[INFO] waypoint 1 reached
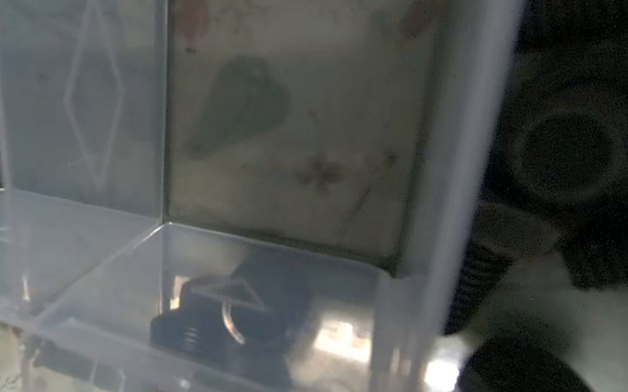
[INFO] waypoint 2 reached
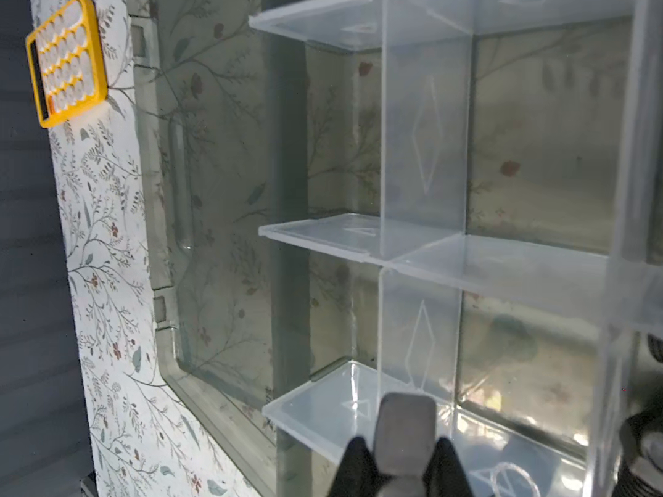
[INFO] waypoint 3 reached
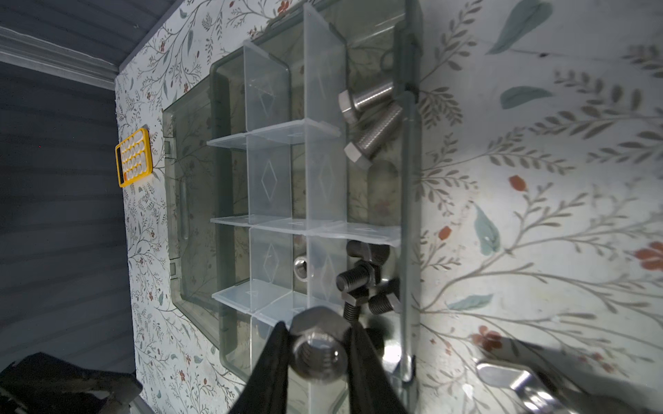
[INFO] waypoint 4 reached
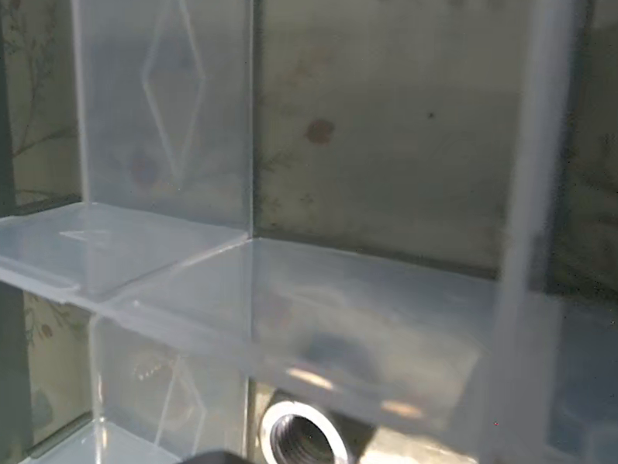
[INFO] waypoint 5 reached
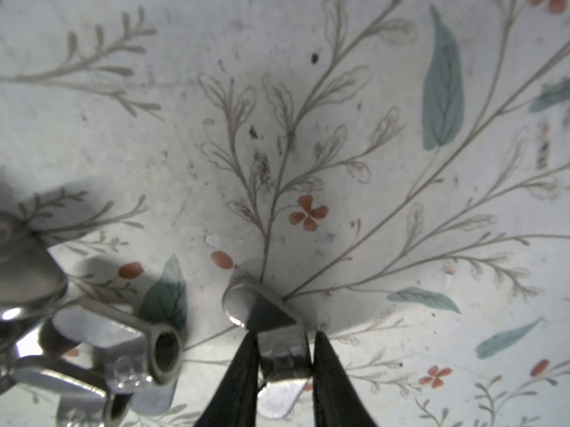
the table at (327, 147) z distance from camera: 7.2 cm
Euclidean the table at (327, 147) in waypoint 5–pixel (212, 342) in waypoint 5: 8.2 cm
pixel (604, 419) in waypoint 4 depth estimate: 6.7 cm
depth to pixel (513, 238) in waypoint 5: 8.9 cm
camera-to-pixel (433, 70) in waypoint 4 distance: 11.1 cm
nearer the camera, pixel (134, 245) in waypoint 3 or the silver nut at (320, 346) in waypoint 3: the silver nut at (320, 346) in waypoint 3
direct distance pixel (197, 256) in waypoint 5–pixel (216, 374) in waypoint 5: 5.4 cm
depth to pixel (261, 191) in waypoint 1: 11.6 cm
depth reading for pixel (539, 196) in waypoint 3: 13.5 cm
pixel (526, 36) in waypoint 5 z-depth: 6.5 cm
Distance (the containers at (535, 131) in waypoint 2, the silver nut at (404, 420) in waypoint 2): 10.4 cm
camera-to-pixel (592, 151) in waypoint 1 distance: 6.7 cm
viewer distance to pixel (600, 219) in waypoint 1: 9.6 cm
